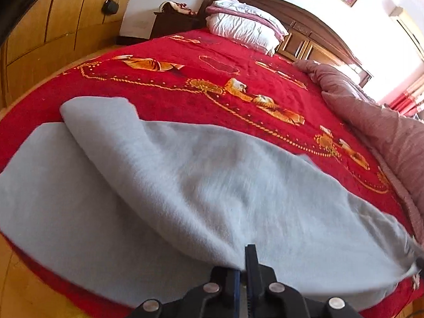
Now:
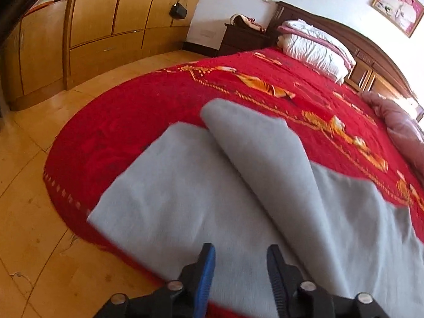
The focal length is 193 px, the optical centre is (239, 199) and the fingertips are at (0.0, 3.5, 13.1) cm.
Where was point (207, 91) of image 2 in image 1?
[86, 84]
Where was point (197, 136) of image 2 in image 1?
[52, 129]
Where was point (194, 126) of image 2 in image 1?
[54, 122]
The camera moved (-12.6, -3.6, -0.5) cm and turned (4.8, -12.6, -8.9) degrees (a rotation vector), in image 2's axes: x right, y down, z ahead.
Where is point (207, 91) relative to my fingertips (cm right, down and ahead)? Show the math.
Match in image 1: (86, 84)
Lens distortion: too large to triangulate
Depth by eye ~ 27.4 cm
Right of the camera ~ -5.1 cm
Down from the camera ~ -17.5 cm
From the fingertips = (right, down, depth) - fingertips = (-5.1, -17.5, 27.4) - (0.0, 3.5, 13.1) = (-5.1, -21.0, 14.3) cm
Is that point where the fingertips would close? no
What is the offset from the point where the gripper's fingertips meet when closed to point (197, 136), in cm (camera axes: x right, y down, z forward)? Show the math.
Match in image 1: (52, 129)
Lens distortion: too large to triangulate
Depth by eye ~ 18.7 cm
Right of the camera ~ -4.3 cm
Down from the camera ~ -6.4 cm
From the fingertips = (right, down, depth) - fingertips = (-4.3, -6.4, 18.7) - (0.0, 3.5, 13.1) = (-4.3, -9.9, 5.6) cm
Is that point where the fingertips would close? no
